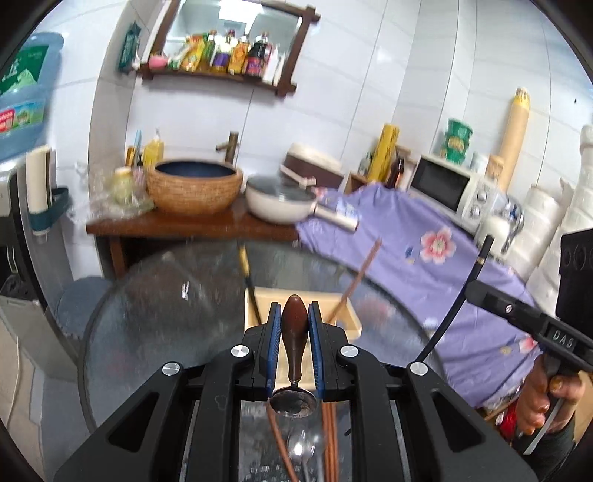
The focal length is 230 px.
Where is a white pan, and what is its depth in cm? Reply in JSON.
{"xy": [281, 202], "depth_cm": 78.4}
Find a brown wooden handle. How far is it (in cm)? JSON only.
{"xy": [294, 333], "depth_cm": 11.2}
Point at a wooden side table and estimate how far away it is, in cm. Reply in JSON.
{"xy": [185, 224], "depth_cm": 68.4}
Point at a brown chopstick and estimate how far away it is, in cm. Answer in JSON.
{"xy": [355, 282], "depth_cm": 31.2}
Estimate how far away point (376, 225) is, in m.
0.969
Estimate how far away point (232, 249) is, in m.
0.646
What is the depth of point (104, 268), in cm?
67.9
